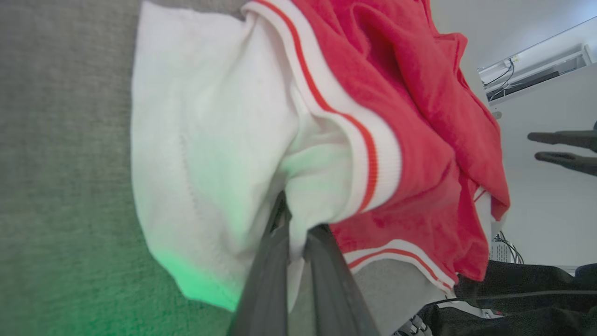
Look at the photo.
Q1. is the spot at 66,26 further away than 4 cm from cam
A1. yep

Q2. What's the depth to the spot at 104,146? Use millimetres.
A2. Roughly 81 mm from the viewpoint.

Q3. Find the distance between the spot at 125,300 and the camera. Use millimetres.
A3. The depth is 80 mm.

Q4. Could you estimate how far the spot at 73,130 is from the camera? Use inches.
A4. It's 3.0 in away.

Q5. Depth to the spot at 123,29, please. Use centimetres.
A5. Roughly 9.0 cm from the viewpoint.

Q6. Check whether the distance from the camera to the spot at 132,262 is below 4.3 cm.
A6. nope

